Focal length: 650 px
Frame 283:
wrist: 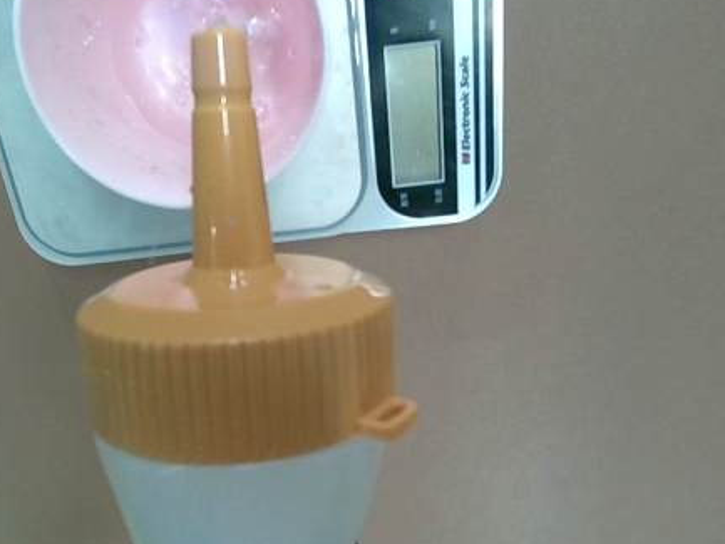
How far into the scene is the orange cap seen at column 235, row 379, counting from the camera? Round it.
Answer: 10 cm
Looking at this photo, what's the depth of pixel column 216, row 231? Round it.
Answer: 12 cm
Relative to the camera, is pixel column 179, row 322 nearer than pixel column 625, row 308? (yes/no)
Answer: yes
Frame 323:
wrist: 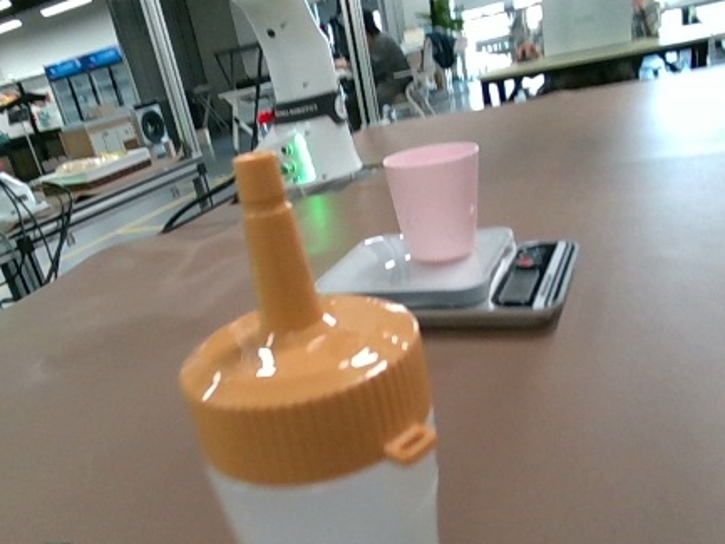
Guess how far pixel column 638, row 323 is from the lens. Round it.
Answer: 46 cm
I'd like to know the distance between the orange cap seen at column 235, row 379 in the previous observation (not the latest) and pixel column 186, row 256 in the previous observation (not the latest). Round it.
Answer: 19 cm
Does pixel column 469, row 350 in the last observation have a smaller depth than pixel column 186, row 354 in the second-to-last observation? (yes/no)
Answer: no
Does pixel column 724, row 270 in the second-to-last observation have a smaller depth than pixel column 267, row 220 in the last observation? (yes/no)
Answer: no
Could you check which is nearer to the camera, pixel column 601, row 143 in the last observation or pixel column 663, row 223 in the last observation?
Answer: pixel column 663, row 223 in the last observation
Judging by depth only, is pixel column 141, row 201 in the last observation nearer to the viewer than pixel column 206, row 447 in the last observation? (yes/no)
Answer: no
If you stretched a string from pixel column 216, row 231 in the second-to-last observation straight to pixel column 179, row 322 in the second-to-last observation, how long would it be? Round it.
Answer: 2 cm
